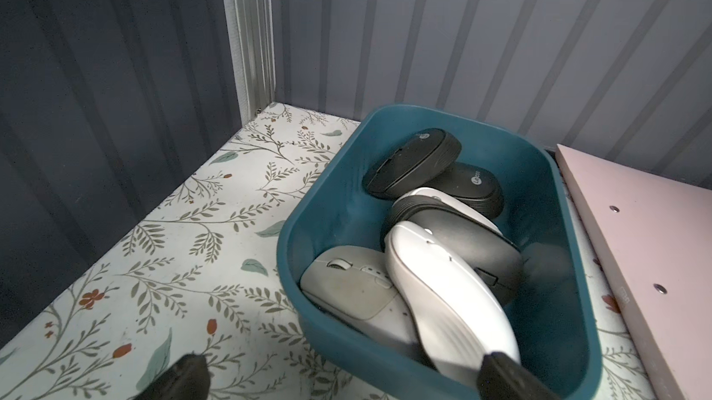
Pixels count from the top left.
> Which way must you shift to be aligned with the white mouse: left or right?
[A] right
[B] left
A
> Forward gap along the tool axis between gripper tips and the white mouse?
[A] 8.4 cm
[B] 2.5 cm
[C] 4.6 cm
C
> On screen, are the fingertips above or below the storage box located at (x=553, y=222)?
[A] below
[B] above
A
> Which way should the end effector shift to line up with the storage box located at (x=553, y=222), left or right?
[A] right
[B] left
A
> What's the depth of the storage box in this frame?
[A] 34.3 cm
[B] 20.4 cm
B
